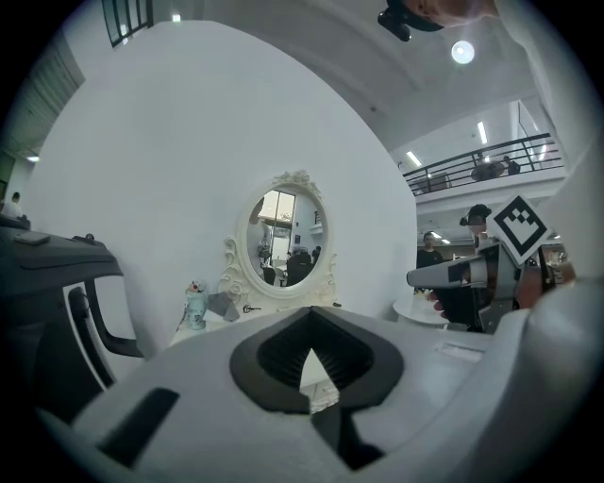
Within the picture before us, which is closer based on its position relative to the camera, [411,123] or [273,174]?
[273,174]

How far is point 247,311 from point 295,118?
1.198 meters

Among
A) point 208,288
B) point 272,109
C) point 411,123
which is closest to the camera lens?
point 208,288

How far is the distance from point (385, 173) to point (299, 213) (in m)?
1.129

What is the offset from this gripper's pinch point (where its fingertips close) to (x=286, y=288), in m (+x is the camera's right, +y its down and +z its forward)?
(-0.115, 0.214, 0.650)

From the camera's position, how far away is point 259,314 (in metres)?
0.590

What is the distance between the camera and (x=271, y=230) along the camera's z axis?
0.755 m

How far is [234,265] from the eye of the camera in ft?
2.034

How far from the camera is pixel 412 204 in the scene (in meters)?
1.616

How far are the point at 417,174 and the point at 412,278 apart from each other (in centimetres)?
471.1

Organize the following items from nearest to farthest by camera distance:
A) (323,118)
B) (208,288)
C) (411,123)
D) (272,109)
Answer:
(208,288), (272,109), (323,118), (411,123)

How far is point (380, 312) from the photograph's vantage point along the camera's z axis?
3.795 feet

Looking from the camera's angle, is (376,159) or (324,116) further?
(376,159)

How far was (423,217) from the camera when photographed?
3.094 meters

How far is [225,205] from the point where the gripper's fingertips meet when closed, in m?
0.664

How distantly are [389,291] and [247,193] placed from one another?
144.4cm

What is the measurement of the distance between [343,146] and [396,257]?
116.3cm

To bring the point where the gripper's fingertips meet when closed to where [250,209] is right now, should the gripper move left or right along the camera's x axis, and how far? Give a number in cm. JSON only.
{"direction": "left", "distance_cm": 27.5}

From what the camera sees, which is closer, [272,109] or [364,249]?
[272,109]

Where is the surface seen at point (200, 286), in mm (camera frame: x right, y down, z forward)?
(-436, 193, 497)

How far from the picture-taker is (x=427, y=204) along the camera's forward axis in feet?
8.970

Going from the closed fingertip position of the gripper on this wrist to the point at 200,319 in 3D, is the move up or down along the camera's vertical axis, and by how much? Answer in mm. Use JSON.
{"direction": "down", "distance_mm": 283}

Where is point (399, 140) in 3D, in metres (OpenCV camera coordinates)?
(2.961, -3.160, 3.475)

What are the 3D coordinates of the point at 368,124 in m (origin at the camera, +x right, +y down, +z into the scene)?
(1.991, -3.691, 3.579)

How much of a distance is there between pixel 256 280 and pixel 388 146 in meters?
5.541

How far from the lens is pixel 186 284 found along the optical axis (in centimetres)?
51.2

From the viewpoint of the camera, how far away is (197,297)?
0.483 m
